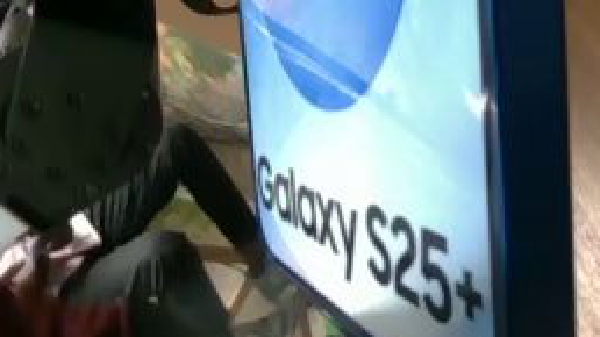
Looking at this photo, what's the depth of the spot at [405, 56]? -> 71 mm
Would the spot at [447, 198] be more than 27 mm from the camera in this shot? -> yes
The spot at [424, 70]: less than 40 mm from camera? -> no
